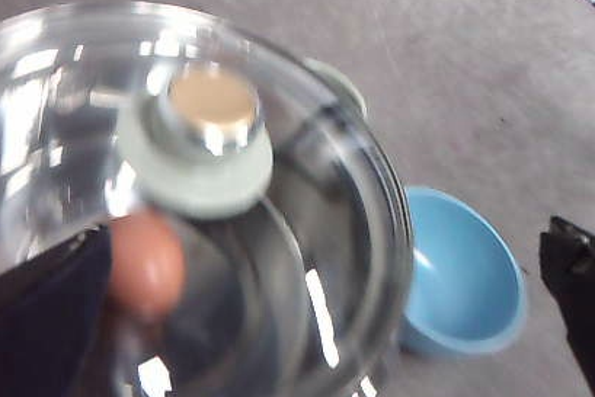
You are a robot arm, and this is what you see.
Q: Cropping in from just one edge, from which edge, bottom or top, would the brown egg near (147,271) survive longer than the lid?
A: top
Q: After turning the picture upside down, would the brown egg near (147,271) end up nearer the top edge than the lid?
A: yes
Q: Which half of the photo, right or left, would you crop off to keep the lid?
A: right
